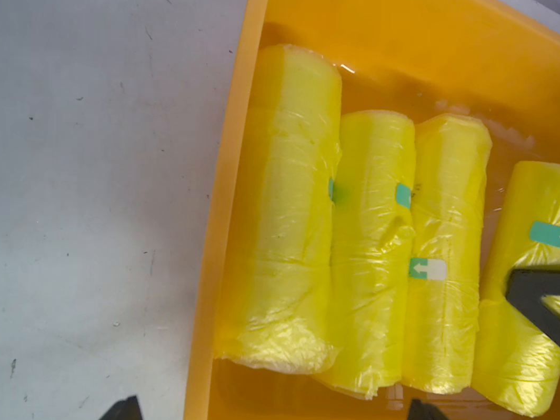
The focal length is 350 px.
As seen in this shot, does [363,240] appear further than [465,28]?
No

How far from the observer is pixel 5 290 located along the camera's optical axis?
0.160 m

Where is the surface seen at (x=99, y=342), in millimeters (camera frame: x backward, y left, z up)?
(-169, 86, -59)

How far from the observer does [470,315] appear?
0.598 ft

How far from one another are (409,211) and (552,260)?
84 mm

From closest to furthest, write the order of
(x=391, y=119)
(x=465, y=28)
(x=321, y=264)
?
(x=321, y=264) < (x=391, y=119) < (x=465, y=28)

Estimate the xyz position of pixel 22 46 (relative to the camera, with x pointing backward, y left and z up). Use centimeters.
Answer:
(-17.5, 12.2, 7.3)

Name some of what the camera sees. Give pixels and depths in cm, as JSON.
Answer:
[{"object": "storage box", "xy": [447, 21], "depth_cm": 19.7}]

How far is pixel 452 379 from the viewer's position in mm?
174

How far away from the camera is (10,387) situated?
15.6cm

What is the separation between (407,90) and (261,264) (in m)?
0.169

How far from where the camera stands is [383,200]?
0.561 ft

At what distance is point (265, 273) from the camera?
0.476 feet

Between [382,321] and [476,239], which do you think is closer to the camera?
[382,321]

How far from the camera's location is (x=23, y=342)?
0.160 m

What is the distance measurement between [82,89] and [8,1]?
48mm

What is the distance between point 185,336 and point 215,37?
6.17 inches

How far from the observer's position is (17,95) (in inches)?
6.77
